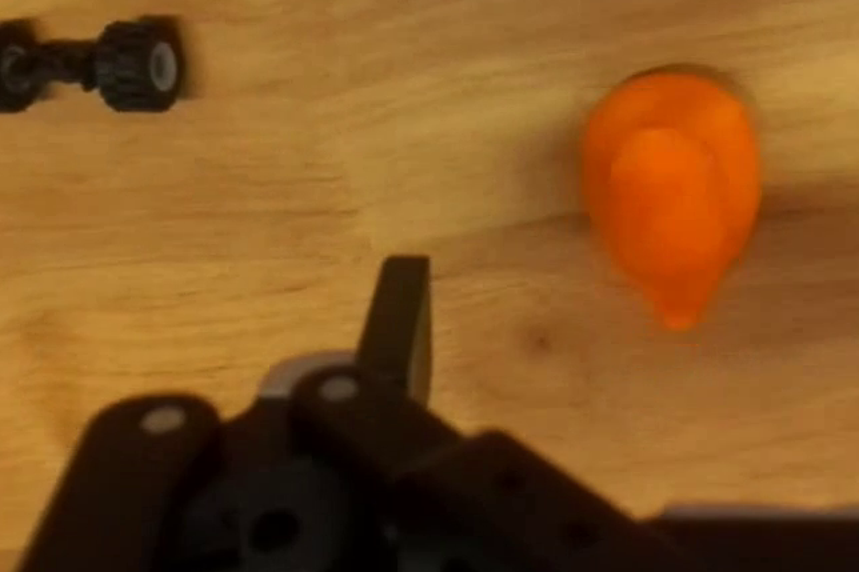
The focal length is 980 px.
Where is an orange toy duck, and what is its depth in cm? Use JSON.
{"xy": [670, 184], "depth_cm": 19.6}
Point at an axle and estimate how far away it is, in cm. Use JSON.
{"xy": [66, 64], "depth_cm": 22.1}
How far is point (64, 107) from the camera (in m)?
0.243
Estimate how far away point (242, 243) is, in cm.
25.0
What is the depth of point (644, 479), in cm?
25.8
